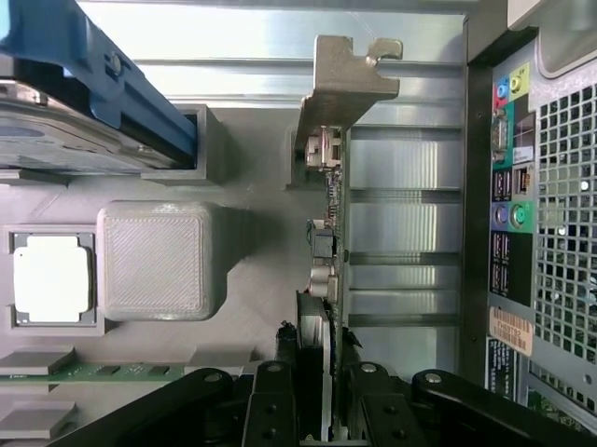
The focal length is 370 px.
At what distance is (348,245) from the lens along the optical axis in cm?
23.3

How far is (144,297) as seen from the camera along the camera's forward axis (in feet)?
0.276

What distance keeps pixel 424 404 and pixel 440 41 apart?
0.217 meters

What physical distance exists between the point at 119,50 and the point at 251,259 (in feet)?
0.468

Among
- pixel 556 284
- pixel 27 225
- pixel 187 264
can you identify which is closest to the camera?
pixel 187 264

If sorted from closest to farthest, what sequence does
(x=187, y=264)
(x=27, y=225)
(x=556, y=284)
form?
(x=187, y=264) < (x=556, y=284) < (x=27, y=225)

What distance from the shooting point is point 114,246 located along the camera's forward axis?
84 mm

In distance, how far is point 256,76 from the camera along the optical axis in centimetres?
22.8

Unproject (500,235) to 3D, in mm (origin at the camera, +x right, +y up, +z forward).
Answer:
(115, -4, 207)

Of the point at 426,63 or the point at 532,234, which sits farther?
the point at 426,63

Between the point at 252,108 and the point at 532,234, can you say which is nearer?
the point at 532,234

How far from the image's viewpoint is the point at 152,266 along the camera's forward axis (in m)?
0.084

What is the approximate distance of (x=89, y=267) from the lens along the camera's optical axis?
20.8 cm

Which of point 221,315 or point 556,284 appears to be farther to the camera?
point 221,315

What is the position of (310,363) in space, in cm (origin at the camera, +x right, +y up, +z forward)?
(0.4, -4.6, 12.4)

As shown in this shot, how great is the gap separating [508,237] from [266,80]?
16.9 centimetres

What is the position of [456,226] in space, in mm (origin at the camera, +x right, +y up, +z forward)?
(101, 1, 233)

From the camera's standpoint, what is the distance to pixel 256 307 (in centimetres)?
22.7

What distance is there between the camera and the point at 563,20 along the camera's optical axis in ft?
0.552

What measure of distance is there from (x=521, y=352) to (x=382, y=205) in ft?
0.359

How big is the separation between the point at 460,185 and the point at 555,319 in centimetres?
9.2

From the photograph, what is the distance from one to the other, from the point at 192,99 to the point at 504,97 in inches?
7.17

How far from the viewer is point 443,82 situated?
9.02 inches
